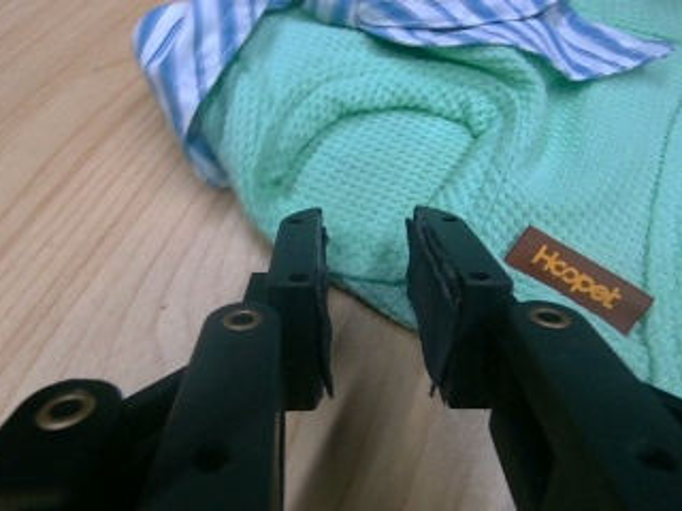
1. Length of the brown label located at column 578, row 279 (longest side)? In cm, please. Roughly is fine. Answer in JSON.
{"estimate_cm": 3}
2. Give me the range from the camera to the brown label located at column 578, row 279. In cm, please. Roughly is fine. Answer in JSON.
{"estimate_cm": 11}
